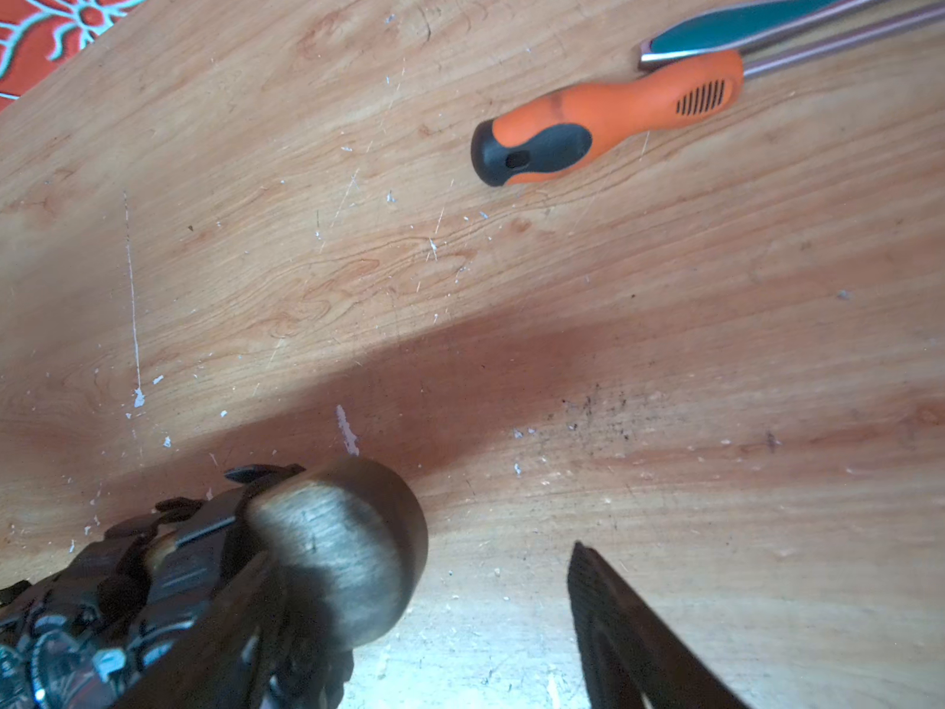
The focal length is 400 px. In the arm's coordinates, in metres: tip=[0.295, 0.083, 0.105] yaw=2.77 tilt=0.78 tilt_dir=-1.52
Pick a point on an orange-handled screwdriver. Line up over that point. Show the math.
Orange-handled screwdriver: at (603, 122)
Where the gripper would land: (506, 513)
Error right in the image ≈ 0.053 m
Error up in the image ≈ 0.154 m
Image right, in the arm's axes = (cos(yaw), sin(yaw)) = (cos(2.77), sin(2.77)) = (-0.932, 0.363)
Image up, in the arm's axes = (-sin(yaw), cos(yaw)) = (-0.363, -0.932)
Move = error right · image right + error up · image up = 0.053 · (-0.932, 0.363) + 0.154 · (-0.363, -0.932) = (-0.105, -0.124) m
Target = tip + move = (0.295, 0.083) + (-0.105, -0.124) = (0.190, -0.041) m
Length of the move = √((-0.105)² + (-0.124)²) = 0.162 m
Lined up before moving (within 0.02 m)? 0.162 ≥ 0.02, so no
